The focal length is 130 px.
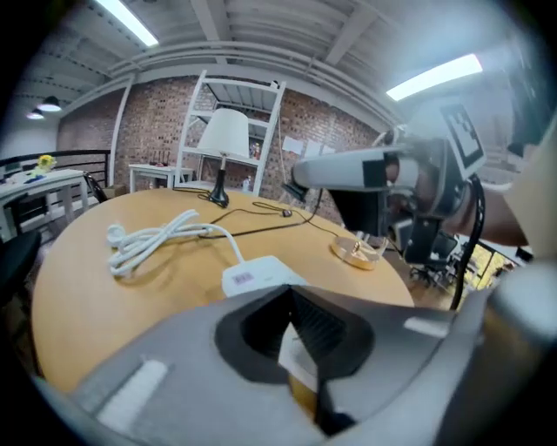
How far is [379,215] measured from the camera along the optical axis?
0.358 feet

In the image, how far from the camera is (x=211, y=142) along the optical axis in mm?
366

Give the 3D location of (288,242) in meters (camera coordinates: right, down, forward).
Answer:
(0.017, 0.053, 0.322)

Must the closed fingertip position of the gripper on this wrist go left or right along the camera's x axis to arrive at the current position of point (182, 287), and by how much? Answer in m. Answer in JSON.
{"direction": "left", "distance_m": 0.129}

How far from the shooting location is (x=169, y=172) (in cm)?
111.2

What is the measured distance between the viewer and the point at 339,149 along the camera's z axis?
1747 mm

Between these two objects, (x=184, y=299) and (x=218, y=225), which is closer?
(x=184, y=299)

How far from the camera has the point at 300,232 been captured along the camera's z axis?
0.41m

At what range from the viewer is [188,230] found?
0.728ft

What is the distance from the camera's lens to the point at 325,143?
1.69m

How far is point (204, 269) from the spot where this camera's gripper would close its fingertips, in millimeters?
132

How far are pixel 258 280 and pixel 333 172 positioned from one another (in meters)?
0.13

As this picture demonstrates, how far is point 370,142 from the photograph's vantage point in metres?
1.75

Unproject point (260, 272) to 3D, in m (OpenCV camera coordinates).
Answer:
(-0.026, 0.063, 0.156)

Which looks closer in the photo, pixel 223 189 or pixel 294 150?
pixel 223 189

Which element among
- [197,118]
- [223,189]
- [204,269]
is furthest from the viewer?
[197,118]

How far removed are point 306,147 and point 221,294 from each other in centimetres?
196.9

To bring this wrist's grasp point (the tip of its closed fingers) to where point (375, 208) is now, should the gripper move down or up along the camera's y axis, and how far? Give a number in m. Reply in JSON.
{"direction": "up", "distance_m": 0.065}

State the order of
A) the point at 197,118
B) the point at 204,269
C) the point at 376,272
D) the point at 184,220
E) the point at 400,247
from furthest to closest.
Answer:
1. the point at 197,118
2. the point at 376,272
3. the point at 184,220
4. the point at 204,269
5. the point at 400,247

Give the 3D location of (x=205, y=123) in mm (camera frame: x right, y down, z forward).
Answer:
(-917, -1188, 1226)

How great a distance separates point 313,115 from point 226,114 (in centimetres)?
175.8

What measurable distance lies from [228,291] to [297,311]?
0.271 ft

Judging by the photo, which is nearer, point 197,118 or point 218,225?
point 218,225

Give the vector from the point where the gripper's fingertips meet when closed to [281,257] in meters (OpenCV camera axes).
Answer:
(-0.008, 0.017, 0.141)

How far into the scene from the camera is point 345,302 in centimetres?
6.9

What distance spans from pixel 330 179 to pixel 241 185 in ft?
6.05

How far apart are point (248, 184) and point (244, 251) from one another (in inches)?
53.70
